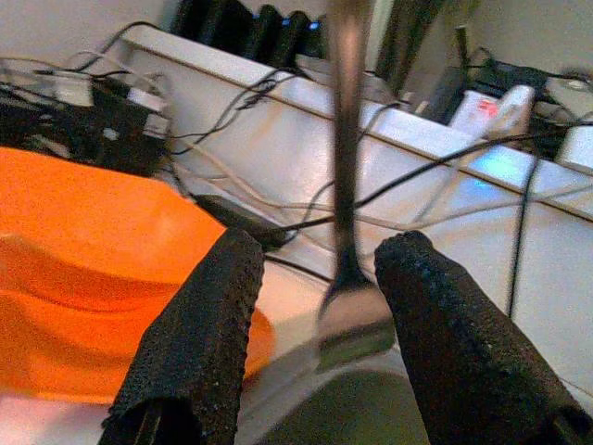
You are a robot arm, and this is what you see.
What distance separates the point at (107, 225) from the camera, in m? 0.317
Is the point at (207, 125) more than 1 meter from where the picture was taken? No
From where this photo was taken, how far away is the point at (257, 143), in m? 0.563
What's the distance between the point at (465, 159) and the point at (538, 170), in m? 0.071
